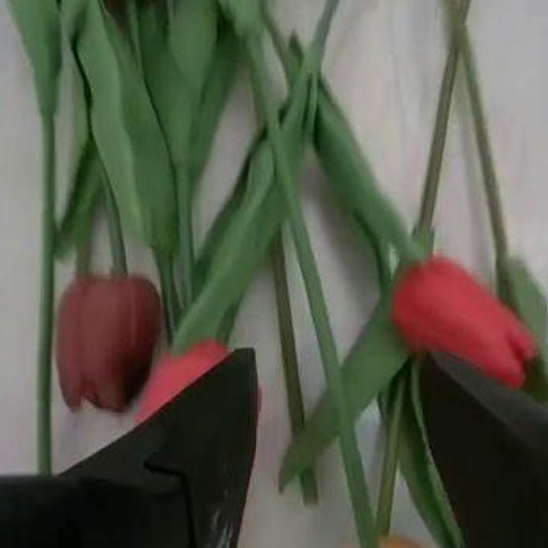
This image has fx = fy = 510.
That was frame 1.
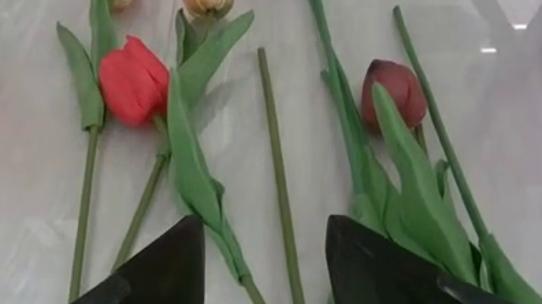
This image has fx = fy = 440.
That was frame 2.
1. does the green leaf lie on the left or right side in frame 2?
left
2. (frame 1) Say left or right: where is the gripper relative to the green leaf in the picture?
right
